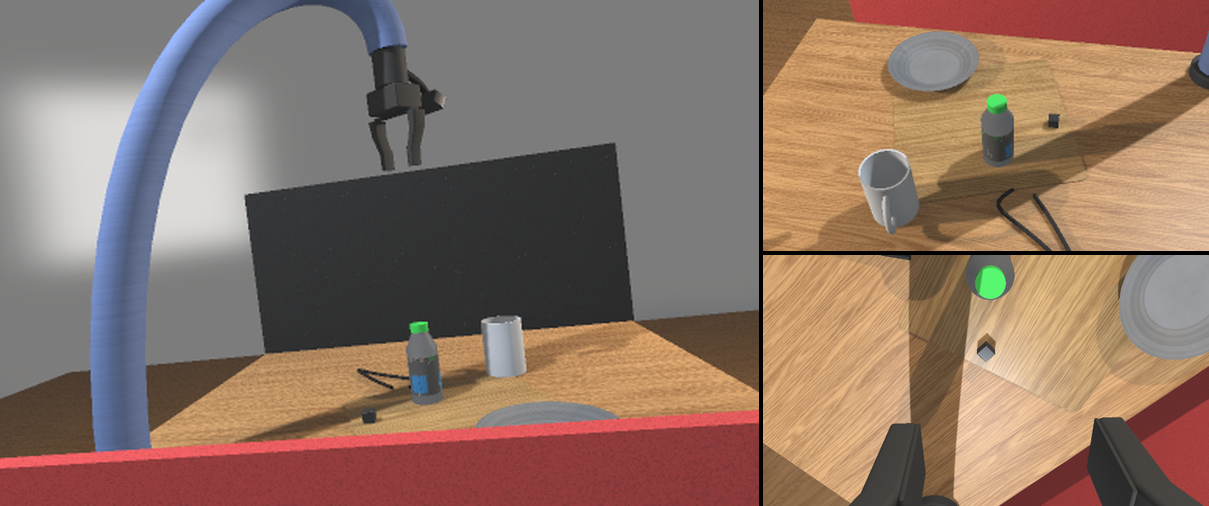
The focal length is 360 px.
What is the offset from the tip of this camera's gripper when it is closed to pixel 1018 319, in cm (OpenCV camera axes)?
(3.7, -10.7, 38.2)

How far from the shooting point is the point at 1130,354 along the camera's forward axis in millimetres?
527

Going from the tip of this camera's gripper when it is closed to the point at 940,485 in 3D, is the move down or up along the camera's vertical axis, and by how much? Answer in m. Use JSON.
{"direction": "down", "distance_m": 0.164}

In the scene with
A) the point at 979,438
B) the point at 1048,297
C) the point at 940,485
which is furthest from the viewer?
the point at 940,485

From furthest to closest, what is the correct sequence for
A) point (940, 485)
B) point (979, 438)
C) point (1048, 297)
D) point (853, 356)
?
point (940, 485), point (979, 438), point (853, 356), point (1048, 297)

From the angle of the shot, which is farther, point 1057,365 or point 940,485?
point 940,485

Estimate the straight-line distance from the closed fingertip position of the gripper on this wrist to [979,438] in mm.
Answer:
481

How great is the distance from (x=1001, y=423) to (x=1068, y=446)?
120 millimetres

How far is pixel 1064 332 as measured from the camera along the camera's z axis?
0.51 metres

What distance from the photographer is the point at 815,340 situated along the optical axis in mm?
521

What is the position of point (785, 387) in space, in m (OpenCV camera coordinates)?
(-0.307, 0.011, 0.556)

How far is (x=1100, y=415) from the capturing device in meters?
0.57

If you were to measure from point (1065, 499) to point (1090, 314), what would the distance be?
1.584ft

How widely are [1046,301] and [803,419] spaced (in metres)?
0.42

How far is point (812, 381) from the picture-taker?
0.55 meters

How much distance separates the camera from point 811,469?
24.69 inches

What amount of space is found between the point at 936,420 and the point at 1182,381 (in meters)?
0.38

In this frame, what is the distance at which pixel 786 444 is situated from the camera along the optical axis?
603mm

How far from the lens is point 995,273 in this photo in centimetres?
34.9

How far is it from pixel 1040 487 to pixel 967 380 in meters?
0.48

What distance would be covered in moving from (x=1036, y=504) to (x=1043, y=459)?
308 mm

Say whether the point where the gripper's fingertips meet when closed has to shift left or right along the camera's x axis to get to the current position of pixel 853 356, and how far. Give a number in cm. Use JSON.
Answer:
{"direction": "left", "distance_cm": 20.1}

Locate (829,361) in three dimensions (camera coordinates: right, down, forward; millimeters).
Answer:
(-231, -28, 535)

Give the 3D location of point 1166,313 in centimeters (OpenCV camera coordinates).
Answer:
(24.6, -9.2, 49.4)

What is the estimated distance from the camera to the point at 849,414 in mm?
576

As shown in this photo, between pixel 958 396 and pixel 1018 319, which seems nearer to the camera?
pixel 1018 319
